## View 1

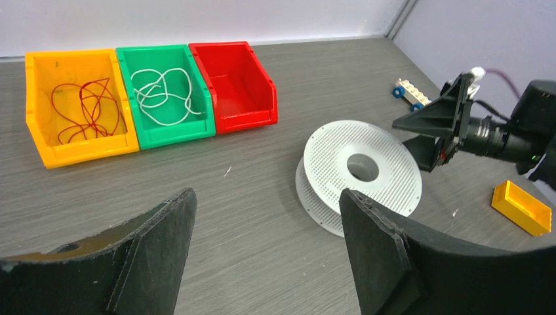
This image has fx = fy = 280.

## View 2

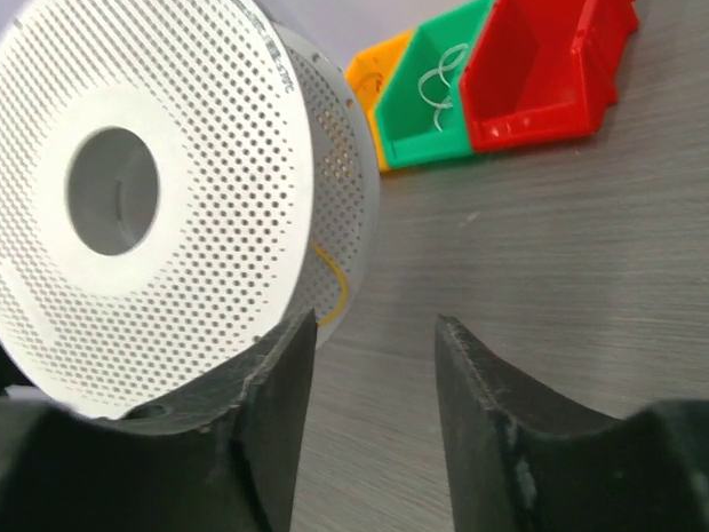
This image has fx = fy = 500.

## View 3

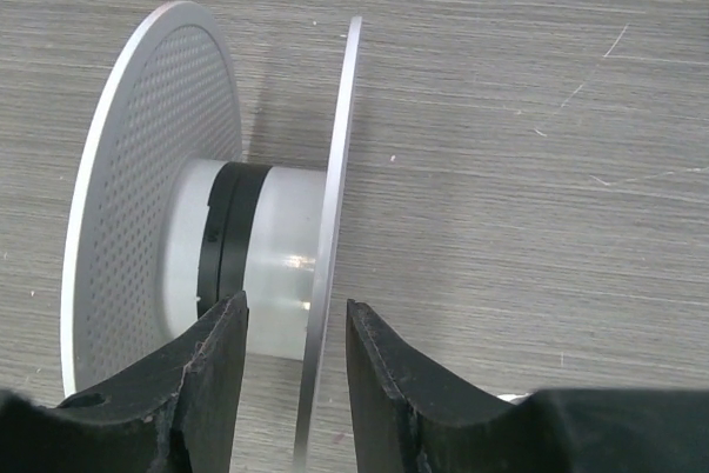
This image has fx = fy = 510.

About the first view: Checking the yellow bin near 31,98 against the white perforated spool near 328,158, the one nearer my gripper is the white perforated spool.
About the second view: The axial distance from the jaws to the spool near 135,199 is 9 cm.
